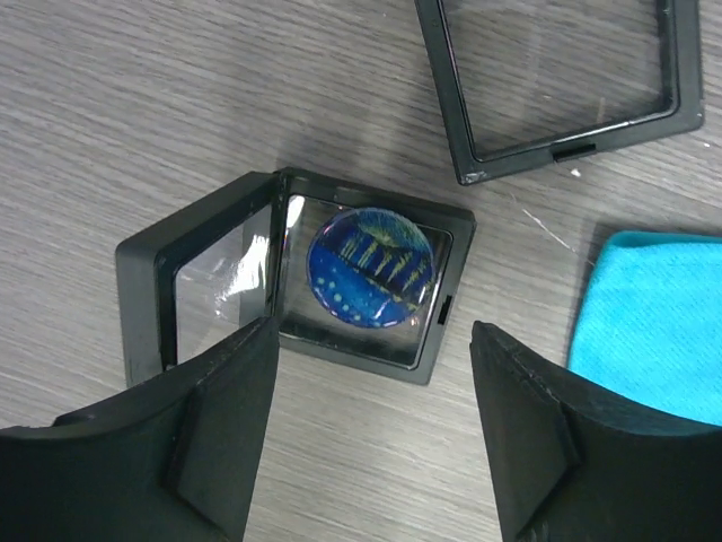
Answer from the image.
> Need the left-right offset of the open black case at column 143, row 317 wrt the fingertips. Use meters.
0.049 meters left, approximately.
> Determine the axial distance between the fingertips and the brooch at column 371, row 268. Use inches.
The brooch at column 371, row 268 is 0.9 inches ahead.
